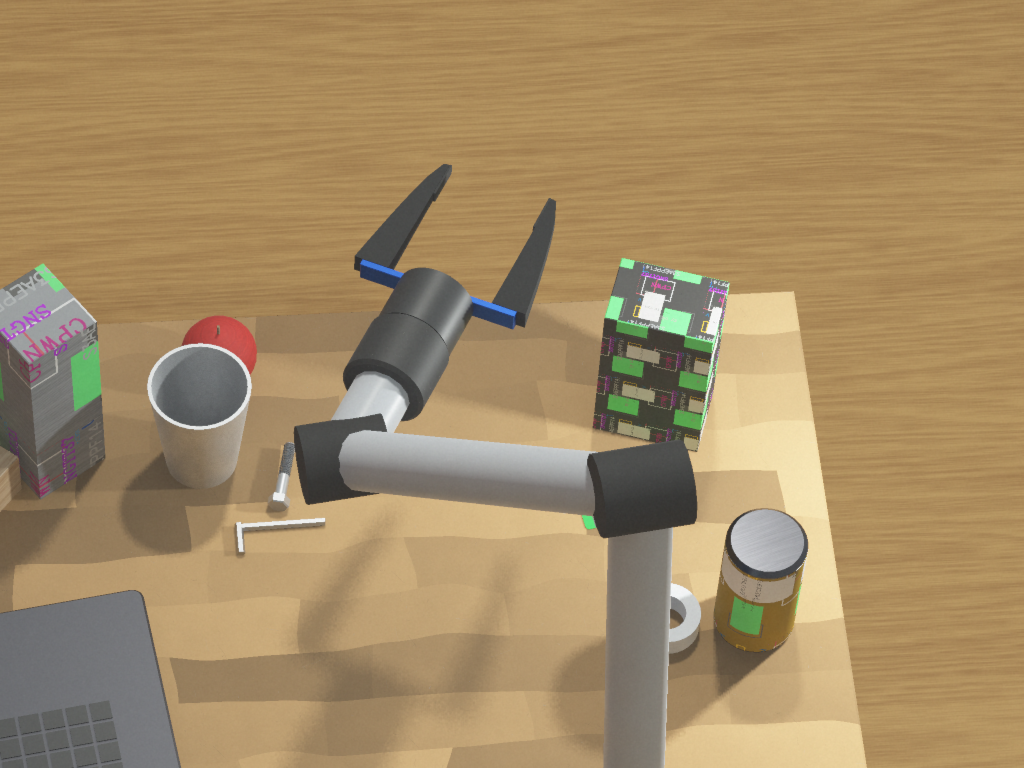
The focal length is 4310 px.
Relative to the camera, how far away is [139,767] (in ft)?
11.142

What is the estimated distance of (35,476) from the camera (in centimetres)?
352.2

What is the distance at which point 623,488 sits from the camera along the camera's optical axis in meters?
2.946

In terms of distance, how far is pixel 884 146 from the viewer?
16.305 feet

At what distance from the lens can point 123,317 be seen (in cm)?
478.9

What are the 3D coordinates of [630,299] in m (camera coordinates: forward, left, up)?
(3.486, -0.096, 0.068)

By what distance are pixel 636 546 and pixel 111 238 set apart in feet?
6.429

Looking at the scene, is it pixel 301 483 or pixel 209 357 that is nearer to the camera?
pixel 301 483

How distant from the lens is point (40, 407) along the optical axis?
135.45 inches

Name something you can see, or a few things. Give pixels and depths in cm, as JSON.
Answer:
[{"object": "cup", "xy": [200, 412], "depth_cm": 357.0}, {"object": "hex key", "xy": [270, 525], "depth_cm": 353.4}]

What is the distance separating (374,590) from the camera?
138.22 inches

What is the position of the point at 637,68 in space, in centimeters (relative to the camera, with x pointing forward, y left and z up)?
(501.8, -14.6, 36.7)

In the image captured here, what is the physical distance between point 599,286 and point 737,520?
4.724 feet

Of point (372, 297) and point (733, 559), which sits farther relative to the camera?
point (372, 297)

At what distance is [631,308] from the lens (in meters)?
3.481

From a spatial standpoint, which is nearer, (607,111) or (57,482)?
(57,482)

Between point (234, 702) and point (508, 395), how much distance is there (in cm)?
37.3

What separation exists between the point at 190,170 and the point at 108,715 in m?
1.571
